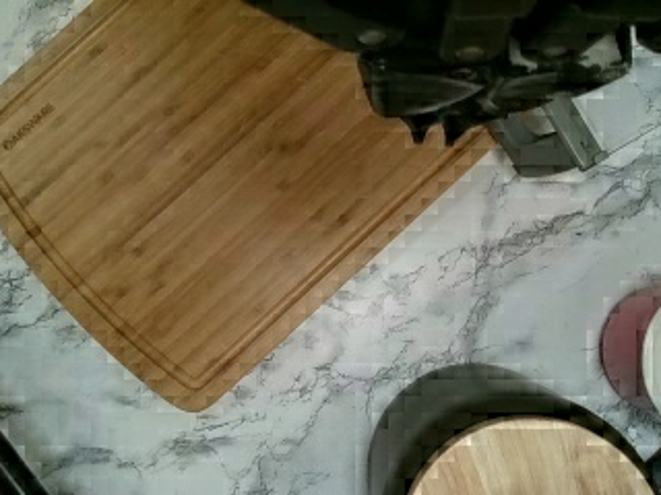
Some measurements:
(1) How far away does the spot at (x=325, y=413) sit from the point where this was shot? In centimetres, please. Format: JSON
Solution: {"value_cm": 49.7}
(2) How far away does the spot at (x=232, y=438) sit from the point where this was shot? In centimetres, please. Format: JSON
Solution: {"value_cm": 49.6}
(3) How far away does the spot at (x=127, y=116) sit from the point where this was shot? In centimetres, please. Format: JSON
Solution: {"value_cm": 49.6}
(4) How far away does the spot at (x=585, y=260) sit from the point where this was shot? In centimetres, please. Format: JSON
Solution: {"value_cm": 50.2}
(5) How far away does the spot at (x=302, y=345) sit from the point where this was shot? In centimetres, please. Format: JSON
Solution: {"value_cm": 50.0}
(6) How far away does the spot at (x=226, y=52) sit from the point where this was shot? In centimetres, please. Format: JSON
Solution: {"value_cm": 49.7}
